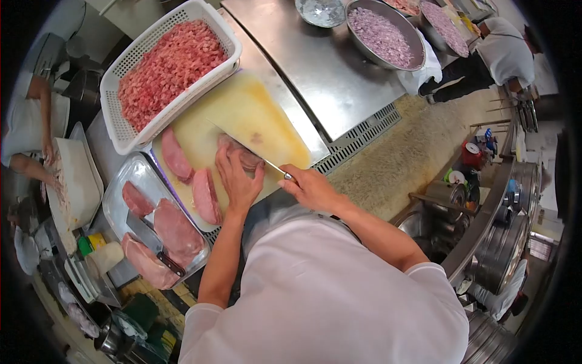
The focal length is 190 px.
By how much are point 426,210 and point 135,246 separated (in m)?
1.855

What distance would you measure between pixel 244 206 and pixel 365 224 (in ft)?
0.896

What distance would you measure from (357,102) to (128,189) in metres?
0.803

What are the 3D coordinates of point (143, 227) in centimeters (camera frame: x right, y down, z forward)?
(-50.8, 18.4, 50.8)

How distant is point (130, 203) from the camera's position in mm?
461

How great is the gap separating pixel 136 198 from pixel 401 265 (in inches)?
30.07

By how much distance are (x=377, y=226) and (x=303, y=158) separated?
25.0cm

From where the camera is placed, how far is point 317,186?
1.216ft

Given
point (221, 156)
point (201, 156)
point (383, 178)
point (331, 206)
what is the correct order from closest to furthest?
point (331, 206)
point (221, 156)
point (201, 156)
point (383, 178)

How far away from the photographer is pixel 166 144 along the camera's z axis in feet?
1.465

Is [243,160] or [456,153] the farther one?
[456,153]

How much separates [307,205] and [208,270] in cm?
27.3

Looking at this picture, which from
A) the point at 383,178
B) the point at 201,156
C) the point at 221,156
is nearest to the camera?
the point at 221,156

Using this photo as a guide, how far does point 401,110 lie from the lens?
1.402 m

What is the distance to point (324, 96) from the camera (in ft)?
1.682

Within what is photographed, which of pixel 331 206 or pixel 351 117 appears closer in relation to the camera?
pixel 331 206

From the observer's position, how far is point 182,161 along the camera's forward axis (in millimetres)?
462

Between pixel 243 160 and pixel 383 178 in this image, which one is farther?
pixel 383 178

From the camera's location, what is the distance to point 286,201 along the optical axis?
0.562 m

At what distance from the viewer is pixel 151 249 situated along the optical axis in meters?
0.503

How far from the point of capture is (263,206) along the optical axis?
61.3cm

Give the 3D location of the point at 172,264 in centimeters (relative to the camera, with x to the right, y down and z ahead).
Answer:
(-37.5, 29.4, 48.9)

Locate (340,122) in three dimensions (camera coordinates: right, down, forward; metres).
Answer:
(0.166, -0.161, 0.520)
